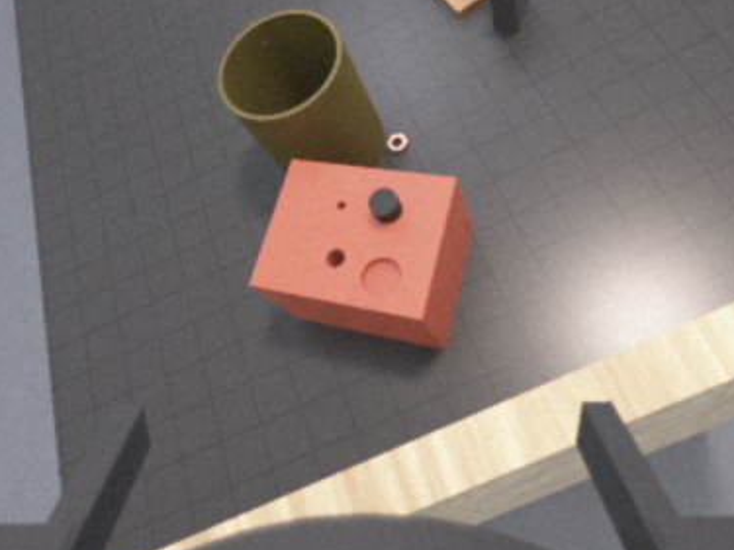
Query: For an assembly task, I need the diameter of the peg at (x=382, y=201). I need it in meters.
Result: 0.02
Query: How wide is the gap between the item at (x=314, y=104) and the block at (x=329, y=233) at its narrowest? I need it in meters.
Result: 0.01
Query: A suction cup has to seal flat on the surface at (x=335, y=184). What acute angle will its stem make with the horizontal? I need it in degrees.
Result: 90
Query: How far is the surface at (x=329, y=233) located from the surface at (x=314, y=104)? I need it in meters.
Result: 0.08
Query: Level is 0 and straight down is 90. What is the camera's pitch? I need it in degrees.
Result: 65
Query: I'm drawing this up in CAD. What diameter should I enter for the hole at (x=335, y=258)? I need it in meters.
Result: 0.01
